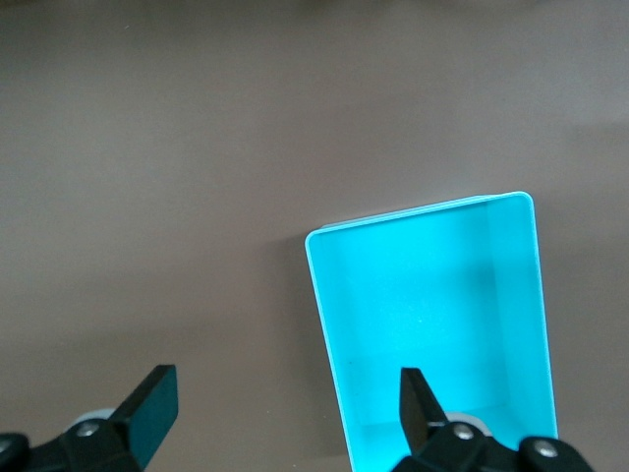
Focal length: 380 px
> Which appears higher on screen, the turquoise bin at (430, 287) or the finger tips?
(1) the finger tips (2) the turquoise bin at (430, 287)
2
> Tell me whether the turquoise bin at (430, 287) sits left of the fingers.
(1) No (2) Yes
1
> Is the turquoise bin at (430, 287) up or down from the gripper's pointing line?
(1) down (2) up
1
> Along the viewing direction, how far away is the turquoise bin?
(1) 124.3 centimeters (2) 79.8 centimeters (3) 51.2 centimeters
3
